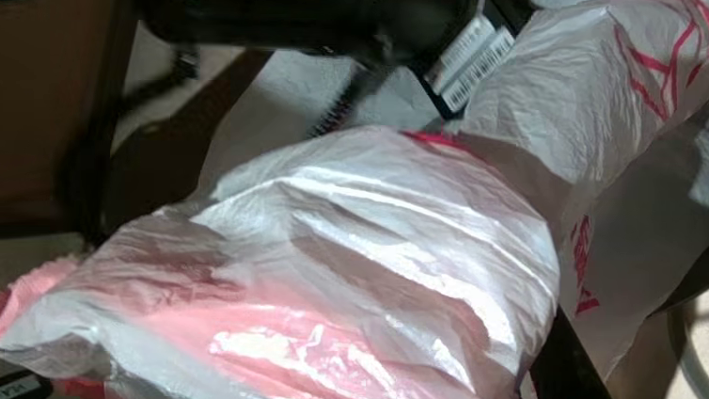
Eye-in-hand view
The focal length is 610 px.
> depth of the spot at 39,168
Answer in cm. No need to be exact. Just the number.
79
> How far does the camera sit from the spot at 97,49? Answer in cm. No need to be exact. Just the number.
77
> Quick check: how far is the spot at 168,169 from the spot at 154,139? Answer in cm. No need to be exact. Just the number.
4
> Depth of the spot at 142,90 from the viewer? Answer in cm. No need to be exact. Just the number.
80
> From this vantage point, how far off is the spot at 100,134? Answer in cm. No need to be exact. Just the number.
83
